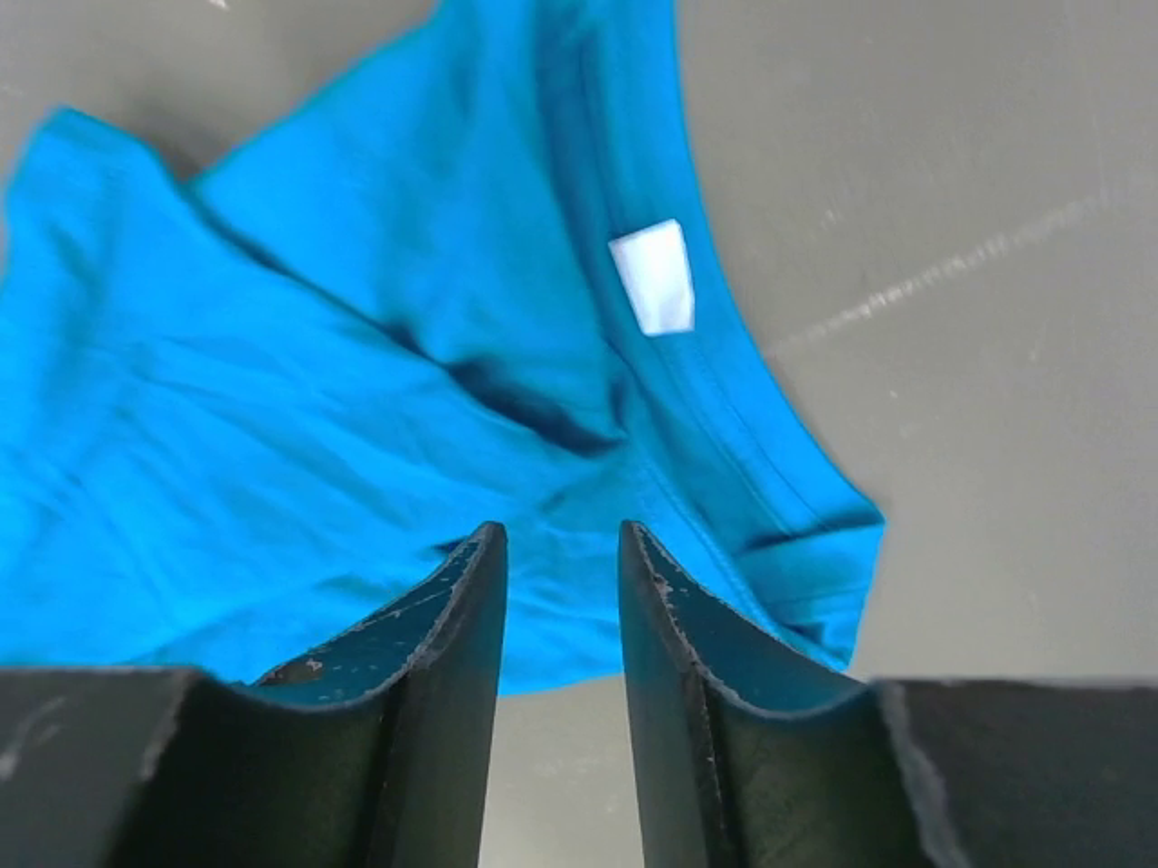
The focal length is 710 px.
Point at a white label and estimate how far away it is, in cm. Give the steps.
Pixel: (648, 257)
Opposite edges: (642, 230), (676, 332)
Apparent size = sqrt((676 - 642)^2 + (332 - 230)^2) = 108 px
True size: about 2.6 cm
Distance = focal length * true size / apparent size = 710 * 2.6 / 108 = 17.1 cm
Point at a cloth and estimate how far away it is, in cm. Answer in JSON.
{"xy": [335, 351], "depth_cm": 18.1}
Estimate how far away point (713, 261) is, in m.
0.180
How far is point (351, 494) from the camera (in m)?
0.199
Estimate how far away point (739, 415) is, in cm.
19.1
